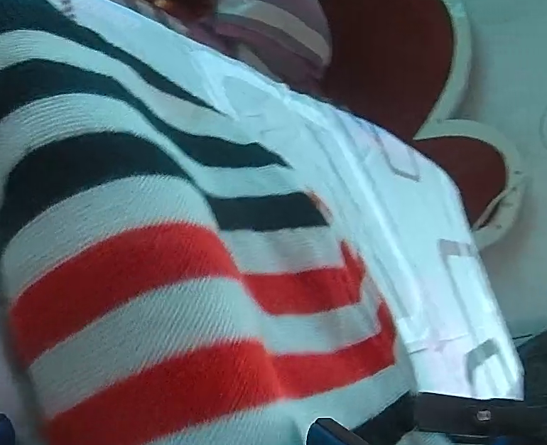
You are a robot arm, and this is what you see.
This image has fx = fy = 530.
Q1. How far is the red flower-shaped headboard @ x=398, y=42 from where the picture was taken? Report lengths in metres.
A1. 1.743 m.

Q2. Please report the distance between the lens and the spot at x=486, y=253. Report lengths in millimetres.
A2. 1566 mm.

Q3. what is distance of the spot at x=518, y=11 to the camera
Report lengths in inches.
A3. 62.0 in.

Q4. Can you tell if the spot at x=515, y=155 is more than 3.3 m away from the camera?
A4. Nope.

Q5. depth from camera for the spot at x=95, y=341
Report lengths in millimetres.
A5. 129 mm.

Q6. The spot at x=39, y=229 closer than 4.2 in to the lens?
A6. Nope.

